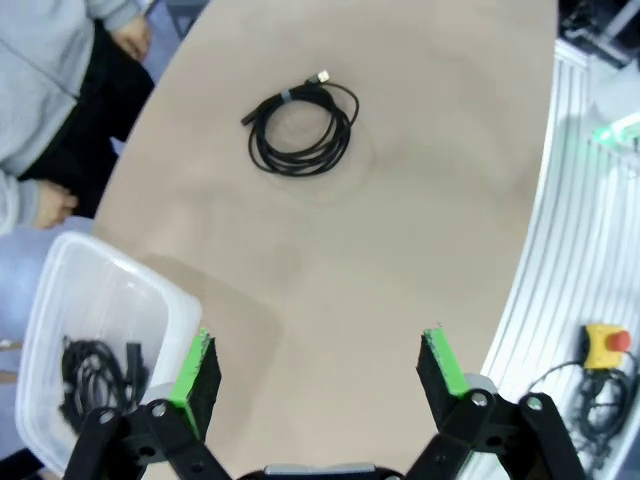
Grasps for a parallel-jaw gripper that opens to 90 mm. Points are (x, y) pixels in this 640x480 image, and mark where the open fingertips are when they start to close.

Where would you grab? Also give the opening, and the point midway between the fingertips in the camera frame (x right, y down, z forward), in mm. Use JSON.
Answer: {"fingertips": [[305, 139], [310, 179]], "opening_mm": 56, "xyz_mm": [-14, -111, 449]}

